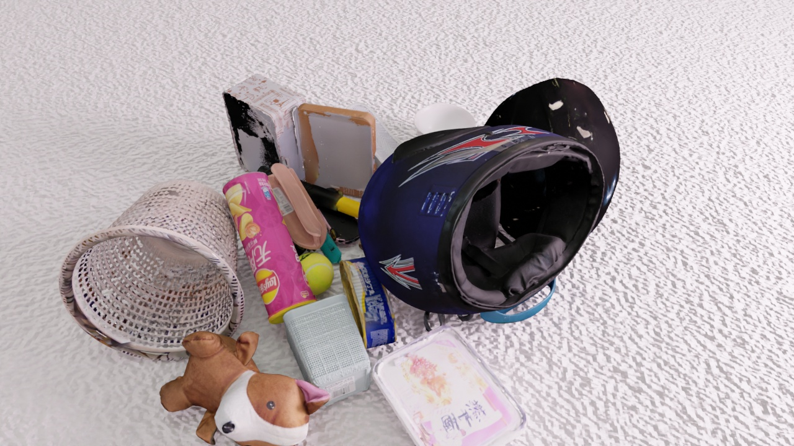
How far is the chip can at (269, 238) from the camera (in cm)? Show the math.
Edges: (239, 176), (292, 309)
Physical size across the line of sight ≈ 20.4 cm
Apparent size = √((292 - 239)² + (309 - 176)²) = 143 px
Focal length ≈ 570 px
Depth = focal length × physical size / apparent size = 570 × 20.4 / 143 = 81.3 cm
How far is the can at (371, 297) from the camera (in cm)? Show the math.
Edges: (352, 259), (385, 344)
Physical size across the line of sight ≈ 13.3 cm
Apparent size = √((385 - 352)² + (344 - 259)²) = 91 px
Depth = focal length × physical size / apparent size = 570 × 13.3 / 91 = 83.3 cm
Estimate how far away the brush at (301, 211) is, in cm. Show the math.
Edges: (279, 163), (318, 249)
Physical size across the line of sight ≈ 14.4 cm
Apparent size = √((318 - 279)² + (249 - 163)²) = 94 px
Depth = focal length × physical size / apparent size = 570 × 14.4 / 94 = 87.3 cm
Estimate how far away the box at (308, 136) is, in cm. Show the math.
Edges: (226, 112), (376, 149)
Physical size across the line of sight ≈ 26.6 cm
Apparent size = √((376 - 226)² + (149 - 112)²) = 154 px
Depth = focal length × physical size / apparent size = 570 × 26.6 / 154 = 98.5 cm
